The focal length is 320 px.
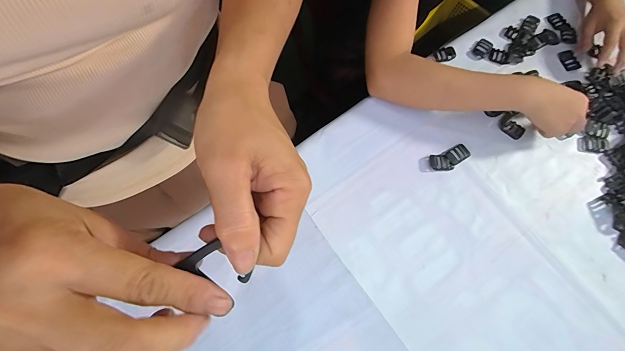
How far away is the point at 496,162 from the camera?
505 mm

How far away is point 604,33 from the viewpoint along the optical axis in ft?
1.79

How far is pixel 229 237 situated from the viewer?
15.5cm

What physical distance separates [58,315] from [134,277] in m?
0.03

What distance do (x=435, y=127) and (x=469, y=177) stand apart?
0.10 meters

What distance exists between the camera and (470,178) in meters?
0.50

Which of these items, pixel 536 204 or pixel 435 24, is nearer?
pixel 536 204

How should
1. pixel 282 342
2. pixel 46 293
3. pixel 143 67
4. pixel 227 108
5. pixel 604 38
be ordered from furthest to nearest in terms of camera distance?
pixel 604 38, pixel 282 342, pixel 143 67, pixel 227 108, pixel 46 293

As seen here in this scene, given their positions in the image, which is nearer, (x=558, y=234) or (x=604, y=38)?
(x=558, y=234)

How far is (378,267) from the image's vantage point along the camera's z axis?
45.3cm

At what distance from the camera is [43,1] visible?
15.5 centimetres

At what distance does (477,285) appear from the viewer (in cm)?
45.2

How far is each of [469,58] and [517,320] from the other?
1.404 feet

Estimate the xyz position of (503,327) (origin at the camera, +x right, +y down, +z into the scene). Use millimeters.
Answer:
(258, 206, 437)

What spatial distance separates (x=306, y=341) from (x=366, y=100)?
1.216ft

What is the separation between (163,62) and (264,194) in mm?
156

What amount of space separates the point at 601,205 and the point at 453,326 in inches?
12.02

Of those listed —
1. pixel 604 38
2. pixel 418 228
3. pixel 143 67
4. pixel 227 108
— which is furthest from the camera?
pixel 604 38

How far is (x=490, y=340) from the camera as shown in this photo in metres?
0.43

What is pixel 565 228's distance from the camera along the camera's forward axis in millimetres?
487

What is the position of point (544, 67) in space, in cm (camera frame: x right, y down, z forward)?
(40.4, -18.9, 56.5)

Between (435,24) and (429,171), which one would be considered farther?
(435,24)

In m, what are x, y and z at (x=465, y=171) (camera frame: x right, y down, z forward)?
(0.238, -0.007, 0.504)
